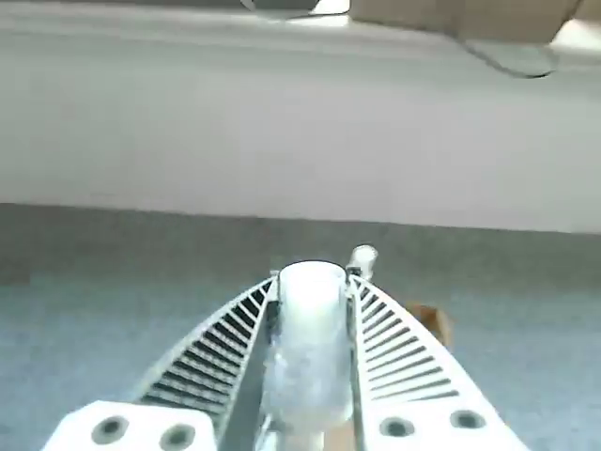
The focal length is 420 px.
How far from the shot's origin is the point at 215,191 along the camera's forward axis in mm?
560

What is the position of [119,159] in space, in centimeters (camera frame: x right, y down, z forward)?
(-22.4, -8.2, 52.8)

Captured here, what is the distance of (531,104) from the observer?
0.459 metres

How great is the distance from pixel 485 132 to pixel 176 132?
0.358 m

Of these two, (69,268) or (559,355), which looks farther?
(69,268)

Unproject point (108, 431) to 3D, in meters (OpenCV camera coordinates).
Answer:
(-0.034, 0.036, 0.075)

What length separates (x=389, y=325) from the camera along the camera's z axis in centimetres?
10.6

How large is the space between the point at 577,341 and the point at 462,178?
22.2 centimetres

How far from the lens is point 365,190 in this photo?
1.812ft

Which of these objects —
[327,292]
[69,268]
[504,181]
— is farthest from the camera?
[504,181]

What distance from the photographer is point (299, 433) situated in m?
0.126

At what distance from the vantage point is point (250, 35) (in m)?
0.408

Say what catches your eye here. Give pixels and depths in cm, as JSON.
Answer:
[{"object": "white wall", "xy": [300, 141], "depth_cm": 50.2}]

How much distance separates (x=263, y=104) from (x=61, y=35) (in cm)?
21.0

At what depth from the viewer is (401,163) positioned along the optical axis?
1.708 ft

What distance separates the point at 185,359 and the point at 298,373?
40 mm

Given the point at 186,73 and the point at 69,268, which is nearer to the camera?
the point at 186,73

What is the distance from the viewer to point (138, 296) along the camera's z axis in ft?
1.551
